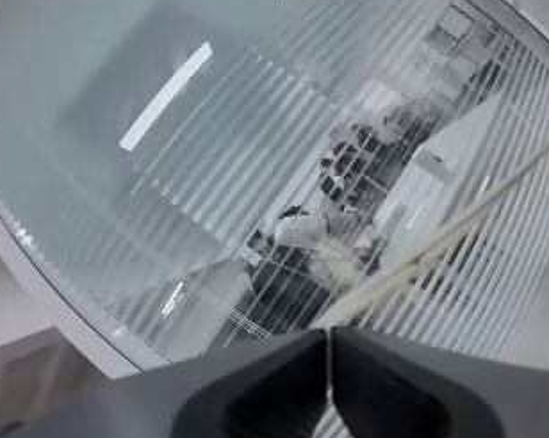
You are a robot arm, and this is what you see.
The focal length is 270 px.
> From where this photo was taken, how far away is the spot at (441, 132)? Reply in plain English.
16.4 inches, roughly.
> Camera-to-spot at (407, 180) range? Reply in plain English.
The depth is 16.5 inches.
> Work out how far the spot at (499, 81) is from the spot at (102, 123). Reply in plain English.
Approximately 31.3 inches.
